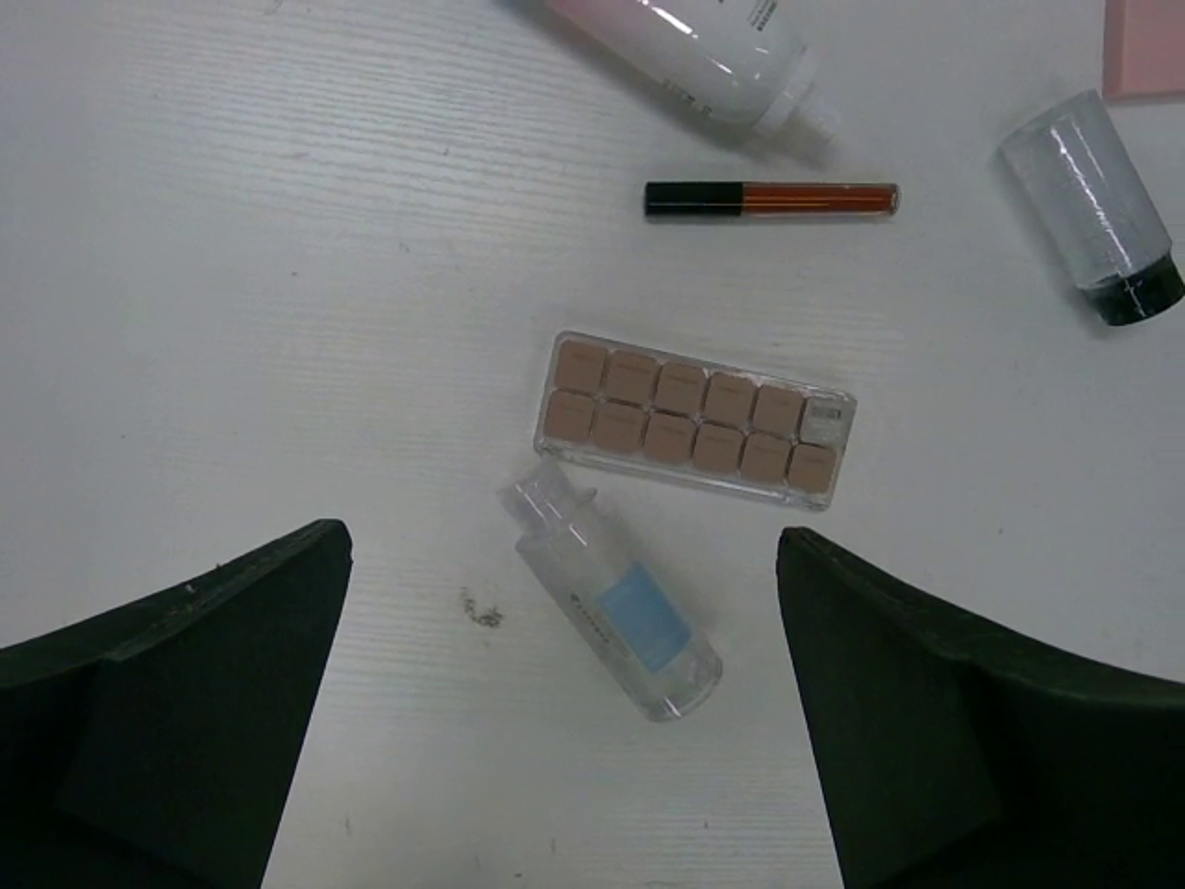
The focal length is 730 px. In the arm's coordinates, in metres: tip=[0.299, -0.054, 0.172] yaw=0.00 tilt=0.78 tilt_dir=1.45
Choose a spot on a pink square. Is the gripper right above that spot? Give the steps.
Pink square: pixel (1141, 69)
Where the gripper would land: (532, 455)
Offset right in the image ≈ 0.250 m
Offset up in the image ≈ 0.158 m
Image right, in the arm's axes = (cos(yaw), sin(yaw)) = (cos(0.00), sin(0.00)) = (1.000, 0.000)
Image up, in the arm's axes = (-sin(yaw), cos(yaw)) = (0.000, 1.000)
Move = offset right × image right + offset up × image up = 0.250 × (1.000, 0.000) + 0.158 × (0.000, 1.000) = (0.250, 0.158) m
New position = tip + move = (0.299, -0.054) + (0.250, 0.158) = (0.549, 0.104) m
Distance to move = √(0.250² + 0.158²) = 0.296 m
Lined up (within 0.02 m)? 0.296 ≥ 0.02, so no
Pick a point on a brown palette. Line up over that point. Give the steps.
Brown palette: pixel (632, 408)
Where the gripper would land: (532, 455)
Offset right in the image ≈ 0.040 m
Offset up in the image ≈ 0.019 m
Image right, in the arm's axes = (cos(yaw), sin(yaw)) = (cos(0.00), sin(0.00)) = (1.000, 0.000)
Image up, in the arm's axes = (-sin(yaw), cos(yaw)) = (0.000, 1.000)
Move = offset right × image right + offset up × image up = 0.040 × (1.000, 0.000) + 0.019 × (0.000, 1.000) = (0.040, 0.019) m
New position = tip + move = (0.299, -0.054) + (0.040, 0.019) = (0.339, -0.035) m
Distance to move = √(0.040² + 0.019²) = 0.044 m
Lined up before the move (within 0.02 m)? 0.044 ≥ 0.02, so no
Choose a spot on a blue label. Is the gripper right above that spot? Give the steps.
Blue label: pixel (639, 610)
Where the gripper would land: (532, 455)
Offset right in the image ≈ 0.039 m
Offset up in the image ≈ -0.057 m
Image right, in the arm's axes = (cos(yaw), sin(yaw)) = (cos(0.00), sin(0.00)) = (1.000, 0.000)
Image up, in the arm's axes = (-sin(yaw), cos(yaw)) = (0.000, 1.000)
Move = offset right × image right + offset up × image up = 0.039 × (1.000, 0.000) + (-0.057) × (0.000, 1.000) = (0.039, -0.057) m
New position = tip + move = (0.299, -0.054) + (0.039, -0.057) = (0.338, -0.111) m
Distance to move = √(0.039² + (-0.057)²) = 0.069 m
Lined up (within 0.02 m)? 0.069 ≥ 0.02, so no
